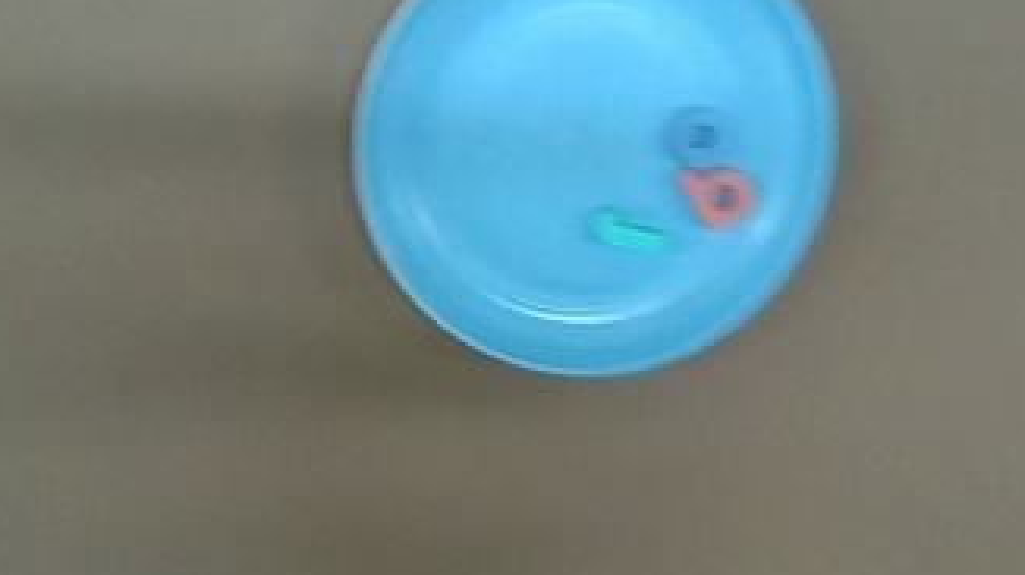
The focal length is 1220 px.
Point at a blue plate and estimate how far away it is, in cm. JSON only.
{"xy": [488, 124], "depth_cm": 51.5}
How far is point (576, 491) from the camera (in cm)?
58.3
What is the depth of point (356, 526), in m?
0.580
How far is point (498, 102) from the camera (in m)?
0.512
